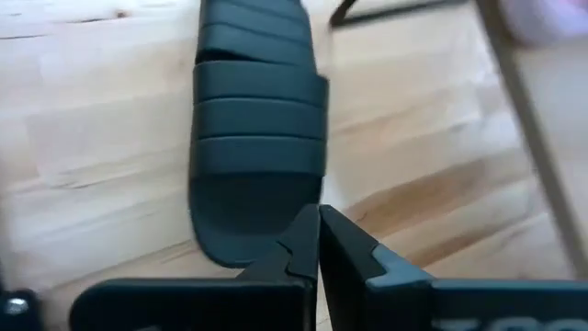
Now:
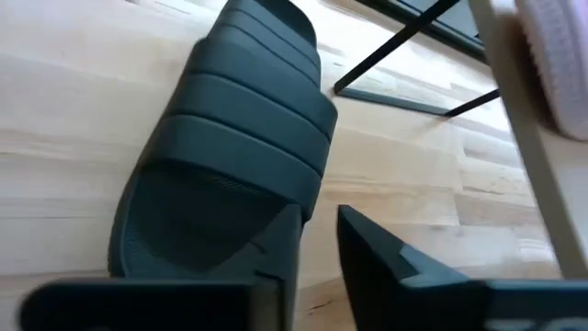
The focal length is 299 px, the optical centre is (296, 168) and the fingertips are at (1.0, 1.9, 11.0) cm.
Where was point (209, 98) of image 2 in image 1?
[220, 120]
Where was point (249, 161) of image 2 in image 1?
[265, 155]
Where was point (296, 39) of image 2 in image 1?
[276, 3]
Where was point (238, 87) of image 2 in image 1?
[238, 100]
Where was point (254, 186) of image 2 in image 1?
[275, 172]
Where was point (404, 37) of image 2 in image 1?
out of view
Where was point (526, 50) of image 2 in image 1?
out of view
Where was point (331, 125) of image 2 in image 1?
[324, 95]
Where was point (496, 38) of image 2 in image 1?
out of view
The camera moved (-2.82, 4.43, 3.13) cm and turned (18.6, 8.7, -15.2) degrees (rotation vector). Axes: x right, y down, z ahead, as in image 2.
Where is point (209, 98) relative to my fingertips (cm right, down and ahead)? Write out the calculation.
Same point in image 1: (220, 120)
Lens distortion: small
Without the rotation = (220, 120) rotated by (-18.6, -8.7, 15.2) degrees = (174, 192)
Parallax in y = 192 - 98 = 94 px
Pixels from centre = 192 - 168 = 24 px
Depth = (focal length × move down - pixels from centre × move ahead) / parallax = (299 × 4.43 - 24 × 3.13) / 94 = (1324.57 - 75.12) / 94 = 1249.45 / 94 = 13.3 cm
Right of the camera = (x - centre x) × depth / focal length = (209 - 296) × 13.3 / 299 = -3.9 cm
Down from the camera = (y - centre y) × depth / focal length = (98 - 168) × 13.3 / 299 = -3.1 cm
From the fingertips = (right, down, depth) - fingertips = (-3.9, -3.1, 13.3) - (1.0, 1.9, 11.0) = (-4.9, -5.0, 2.3) cm
Between the fingers? no
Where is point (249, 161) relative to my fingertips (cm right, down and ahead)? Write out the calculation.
Same point in image 1: (265, 155)
Lens distortion: small
Without the rotation = (265, 155) rotated by (-18.6, -8.7, 15.2) degrees = (208, 240)
Parallax in y = 240 - 161 = 79 px
Pixels from centre = 240 - 168 = 72 px
Depth = (focal length × move down - pixels from centre × move ahead) / parallax = (299 × 4.43 - 72 × 3.13) / 79 = (1324.57 - 225.36) / 79 = 1099.21 / 79 = 13.9 cm
Right of the camera = (x - centre x) × depth / focal length = (249 - 296) × 13.9 / 299 = -2.2 cm
Down from the camera = (y - centre y) × depth / focal length = (161 - 168) × 13.9 / 299 = -0.3 cm
From the fingertips = (right, down, depth) - fingertips = (-2.2, -0.3, 13.9) - (1.0, 1.9, 11.0) = (-3.2, -2.2, 2.9) cm
Between the fingers? no
